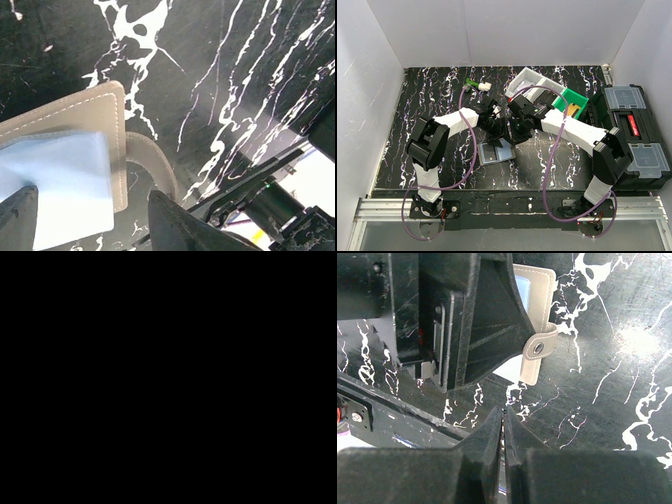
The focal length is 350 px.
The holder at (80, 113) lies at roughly 0.129 metres from the camera.
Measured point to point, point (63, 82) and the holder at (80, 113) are 0.016 metres apart.
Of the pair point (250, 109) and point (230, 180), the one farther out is point (230, 180).
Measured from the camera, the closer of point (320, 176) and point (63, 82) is point (63, 82).
